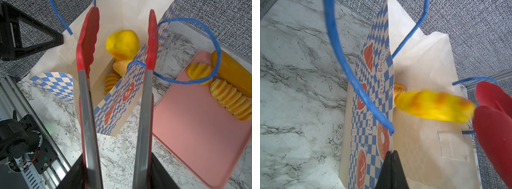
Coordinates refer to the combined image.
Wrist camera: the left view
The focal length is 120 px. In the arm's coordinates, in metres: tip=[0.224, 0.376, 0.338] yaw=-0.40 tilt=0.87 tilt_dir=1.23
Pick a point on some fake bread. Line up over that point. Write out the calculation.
Fake bread: at (122, 66)
Going straight down, the gripper lands at: (124, 148)
Offset right in the image ≈ 0.004 m
Offset up in the image ≈ 0.222 m
Image right, in the arm's axes = (cos(yaw), sin(yaw)) = (cos(-0.40), sin(-0.40)) = (0.921, -0.389)
Image up, in the arm's axes = (-sin(yaw), cos(yaw)) = (0.389, 0.921)
Move = offset right × image right + offset up × image up = 0.004 × (0.921, -0.389) + 0.222 × (0.389, 0.921) = (0.090, 0.203) m
Target = tip + move = (0.224, 0.376) + (0.090, 0.203) = (0.314, 0.579) m
Length of the move = √(0.090² + 0.203²) = 0.222 m
Lined up before moving (within 0.02 m)? 0.222 ≥ 0.02, so no
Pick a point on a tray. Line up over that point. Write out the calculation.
Tray: at (200, 132)
Going straight down, the gripper lands at: (124, 148)
Offset right in the image ≈ 0.250 m
Offset up in the image ≈ 0.040 m
Image right, in the arm's axes = (cos(yaw), sin(yaw)) = (cos(-0.40), sin(-0.40)) = (0.921, -0.389)
Image up, in the arm's axes = (-sin(yaw), cos(yaw)) = (0.389, 0.921)
Move = offset right × image right + offset up × image up = 0.250 × (0.921, -0.389) + 0.040 × (0.389, 0.921) = (0.246, -0.060) m
Target = tip + move = (0.224, 0.376) + (0.246, -0.060) = (0.470, 0.316) m
Length of the move = √(0.246² + (-0.060)²) = 0.253 m
Lined up before moving (within 0.02 m)? 0.253 ≥ 0.02, so no
